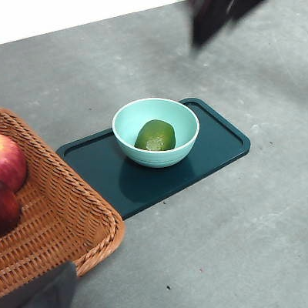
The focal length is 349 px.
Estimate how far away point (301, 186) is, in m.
0.520
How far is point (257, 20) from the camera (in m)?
0.894
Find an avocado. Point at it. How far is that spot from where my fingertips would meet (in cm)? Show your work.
Where the fingertips would meet: pixel (209, 269), depth: about 12.3 cm
Avocado: pixel (155, 135), depth: about 50.4 cm
Forward = object depth - fingertip depth = 50.4 - 12.3 = 38.1 cm
Right of the fingertips: about -7.4 cm
Down from the fingertips: about -10.2 cm
Straight-line distance = sqrt(forward^2 + right^2 + down^2) = sqrt(38.1^2 + (-7.4)^2 + (-10.2)^2) = 40.1 cm
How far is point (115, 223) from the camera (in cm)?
37.1
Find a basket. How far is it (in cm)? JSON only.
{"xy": [55, 223], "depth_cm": 42.9}
